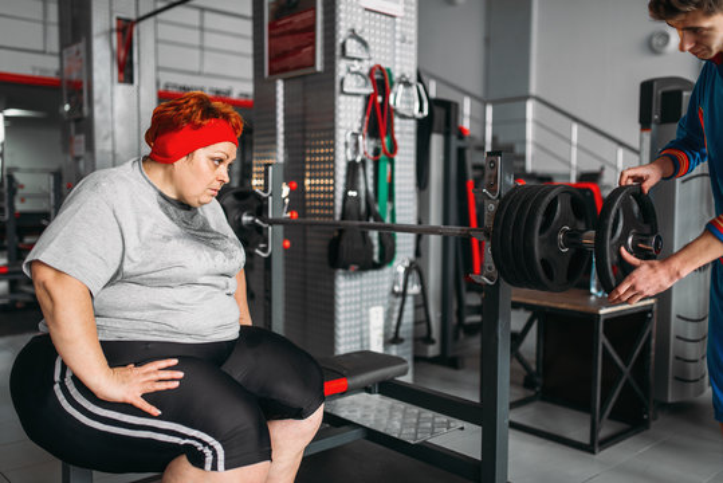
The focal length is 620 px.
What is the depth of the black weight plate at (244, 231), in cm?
252.9
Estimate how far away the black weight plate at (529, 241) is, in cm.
155.9
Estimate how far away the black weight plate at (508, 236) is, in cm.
158.3
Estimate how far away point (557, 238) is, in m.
1.64
